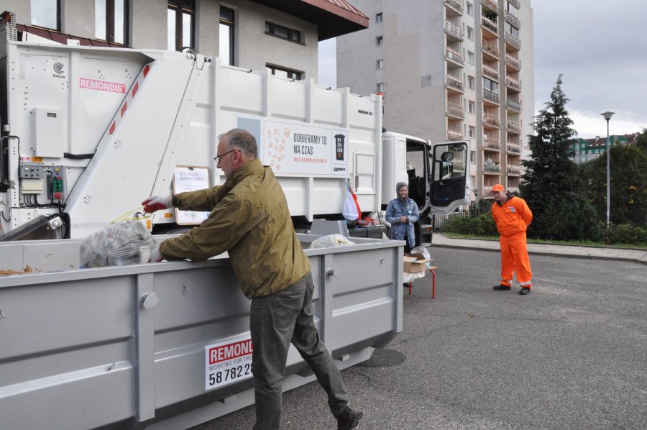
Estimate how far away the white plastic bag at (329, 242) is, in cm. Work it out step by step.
Endpoints: (309, 247), (354, 242)
Real span ≈ 32.9 cm
Span in the image = √((354 - 309)² + (247 - 242)²) = 45 px
Focal length ≈ 510 px
Distance from the camera = focal length · real span / span in the image = 510 · 32.9 / 45 = 372.9 cm
